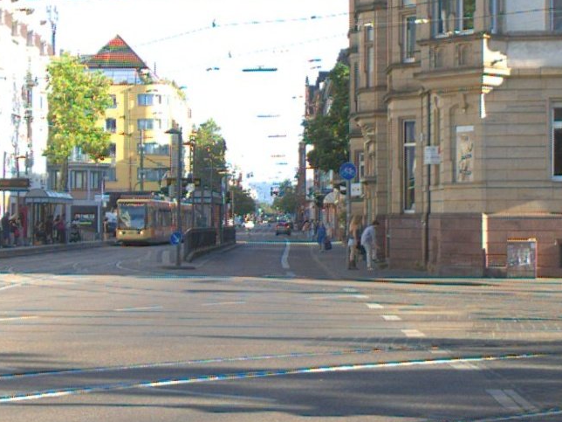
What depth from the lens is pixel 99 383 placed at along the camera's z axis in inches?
515

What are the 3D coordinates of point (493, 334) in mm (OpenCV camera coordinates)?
(2830, 1556, 18827)

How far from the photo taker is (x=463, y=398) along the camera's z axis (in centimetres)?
1189

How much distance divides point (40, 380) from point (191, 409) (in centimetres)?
256

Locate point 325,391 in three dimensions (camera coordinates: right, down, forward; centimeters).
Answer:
(39, 149, 1224)

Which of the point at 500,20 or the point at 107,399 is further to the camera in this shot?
the point at 500,20

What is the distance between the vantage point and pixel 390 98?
46.8 m

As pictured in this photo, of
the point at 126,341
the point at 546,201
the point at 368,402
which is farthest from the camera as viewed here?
the point at 546,201

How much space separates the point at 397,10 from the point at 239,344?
3087cm

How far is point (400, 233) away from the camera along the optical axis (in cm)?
4615

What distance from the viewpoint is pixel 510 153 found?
39234mm

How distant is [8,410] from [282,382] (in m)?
2.88

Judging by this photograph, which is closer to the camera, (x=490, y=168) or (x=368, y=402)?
(x=368, y=402)

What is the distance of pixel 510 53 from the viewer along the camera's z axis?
129ft

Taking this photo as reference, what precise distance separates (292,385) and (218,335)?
5.35m

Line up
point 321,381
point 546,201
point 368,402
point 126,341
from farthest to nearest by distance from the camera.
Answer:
point 546,201, point 126,341, point 321,381, point 368,402

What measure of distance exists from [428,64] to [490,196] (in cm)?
400

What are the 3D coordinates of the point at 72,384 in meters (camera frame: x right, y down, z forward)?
(-1.94, 1.54, 13.07)

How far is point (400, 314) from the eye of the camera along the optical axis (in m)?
22.6

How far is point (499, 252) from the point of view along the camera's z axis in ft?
129

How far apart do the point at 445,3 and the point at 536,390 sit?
28397 mm

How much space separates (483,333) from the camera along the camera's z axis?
61.9 ft
